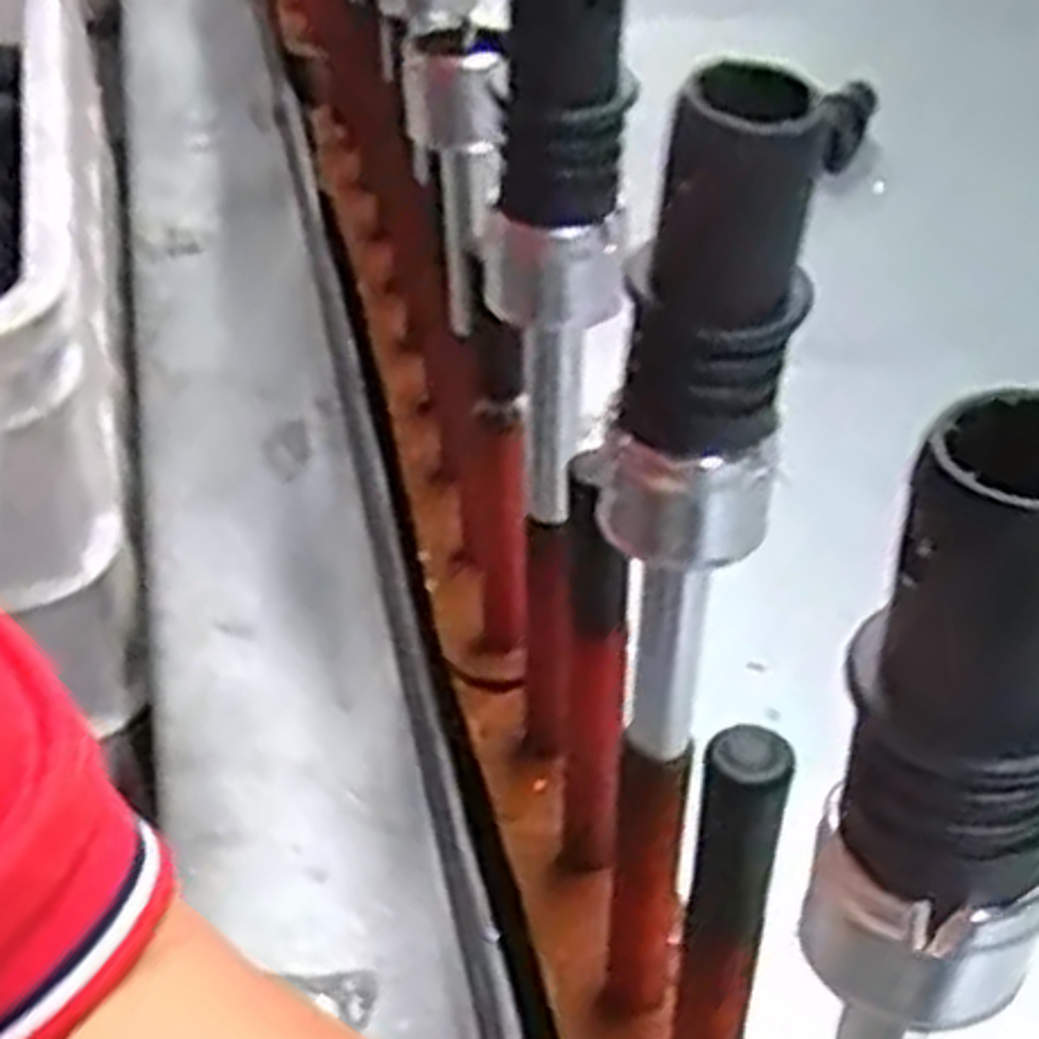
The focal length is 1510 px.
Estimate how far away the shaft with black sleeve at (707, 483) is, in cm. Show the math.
Opposite edges: (792, 71), (605, 1009)
Physical size ≈ 20.1 cm
Size in the image = √((792 - 605)² + (1009 - 71)²) = 956 px
Distance = focal length · physical size / size in the image = 1510 · 20.1 / 956 = 31.7 cm
